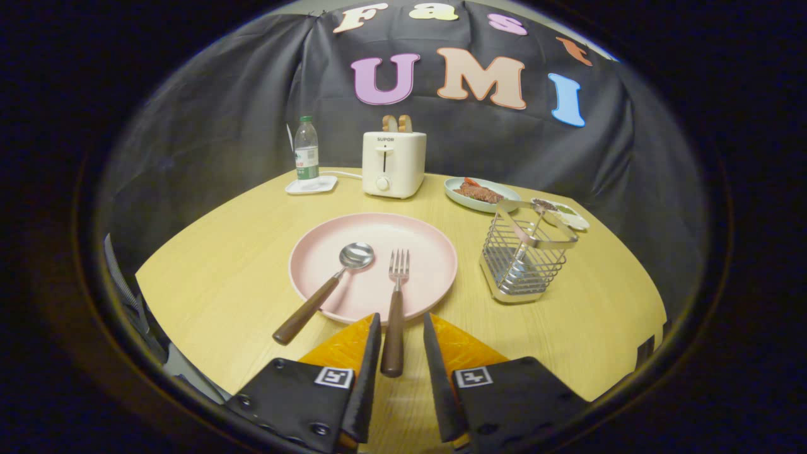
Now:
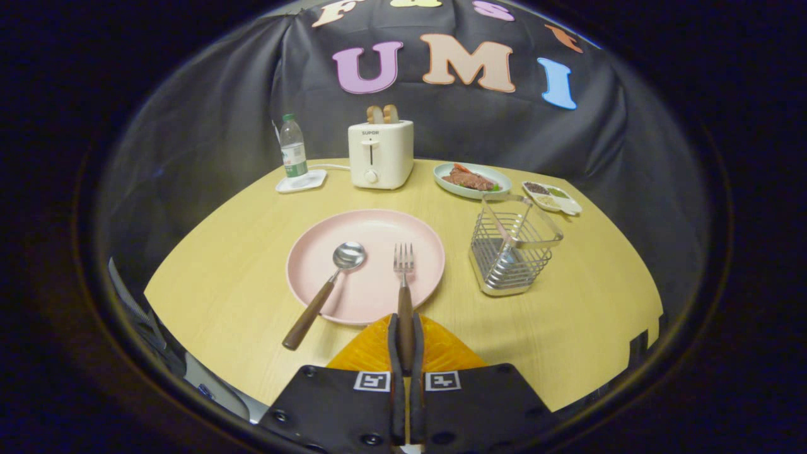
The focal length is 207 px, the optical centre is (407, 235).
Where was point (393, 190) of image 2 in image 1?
[404, 199]
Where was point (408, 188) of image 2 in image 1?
[419, 199]
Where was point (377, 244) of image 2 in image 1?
[386, 247]
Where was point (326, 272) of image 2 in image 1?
[331, 270]
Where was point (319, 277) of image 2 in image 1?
[323, 274]
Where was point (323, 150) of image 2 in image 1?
[335, 159]
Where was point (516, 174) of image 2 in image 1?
[525, 191]
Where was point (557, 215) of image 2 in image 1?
[565, 230]
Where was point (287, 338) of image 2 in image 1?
[279, 331]
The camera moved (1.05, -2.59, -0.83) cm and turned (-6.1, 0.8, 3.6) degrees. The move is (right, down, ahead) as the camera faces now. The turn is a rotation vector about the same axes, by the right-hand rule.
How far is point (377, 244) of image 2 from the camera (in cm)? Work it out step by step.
Match in image 1: (386, 247)
Lens distortion: small
Corrected for the turn = (386, 247) rotated by (6.1, -0.8, -3.6) degrees = (383, 226)
Shift in y = 226 - 244 = -18 px
Pixels from centre = 226 - 235 = -9 px
Depth = (focal length * move down - pixels from centre * move ahead) / shift = (207 * (-2.59) - (-9) * (-0.83)) / (-18) = (-536.13 - 7.47) / (-18) = -543.6 / (-18) = 30.2 cm
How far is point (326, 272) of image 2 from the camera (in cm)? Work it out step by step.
Match in image 1: (331, 270)
Lens distortion: too large to triangulate
Depth by eye ~ 25.4 cm
